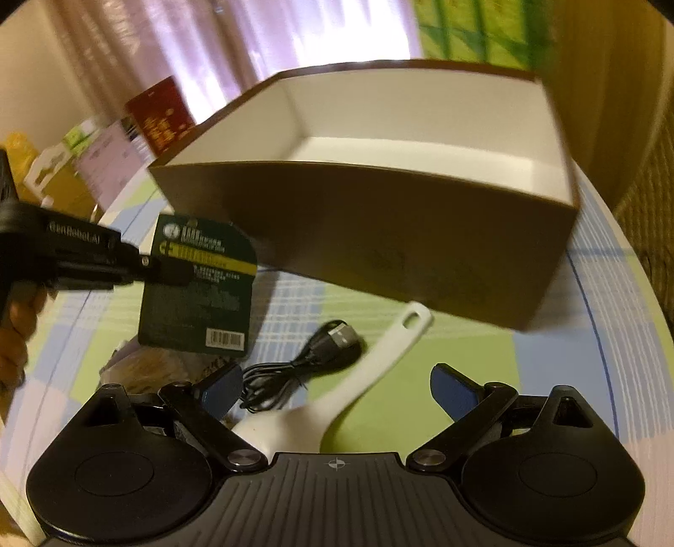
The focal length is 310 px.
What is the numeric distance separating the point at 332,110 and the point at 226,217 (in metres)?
0.23

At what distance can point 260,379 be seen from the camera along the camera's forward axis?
20.6cm

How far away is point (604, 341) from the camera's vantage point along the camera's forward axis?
0.17 metres

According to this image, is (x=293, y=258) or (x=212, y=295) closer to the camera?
(x=212, y=295)

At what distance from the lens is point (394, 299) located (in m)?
0.23

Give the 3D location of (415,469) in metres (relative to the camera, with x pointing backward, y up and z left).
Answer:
(-0.054, -0.035, -0.016)

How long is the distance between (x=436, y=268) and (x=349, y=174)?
77 millimetres

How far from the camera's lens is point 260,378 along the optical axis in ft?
0.68

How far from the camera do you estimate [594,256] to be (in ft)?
0.69

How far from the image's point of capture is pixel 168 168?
0.22 m

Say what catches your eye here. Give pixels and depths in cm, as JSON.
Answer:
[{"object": "carded pack", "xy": [197, 290], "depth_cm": 21.8}, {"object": "checked tablecloth", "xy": [598, 294], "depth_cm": 18.9}, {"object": "brown box", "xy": [378, 235], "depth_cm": 18.4}, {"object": "white spoon", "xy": [357, 387], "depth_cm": 19.7}]

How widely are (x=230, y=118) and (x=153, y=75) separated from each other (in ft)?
4.64

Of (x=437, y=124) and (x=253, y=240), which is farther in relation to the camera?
(x=437, y=124)

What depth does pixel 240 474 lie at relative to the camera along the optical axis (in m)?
0.05

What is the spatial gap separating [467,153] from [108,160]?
1281 millimetres

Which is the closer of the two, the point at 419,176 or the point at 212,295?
the point at 419,176

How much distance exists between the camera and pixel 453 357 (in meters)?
0.20

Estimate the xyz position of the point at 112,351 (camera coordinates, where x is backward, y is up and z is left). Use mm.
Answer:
(-270, -65, 239)
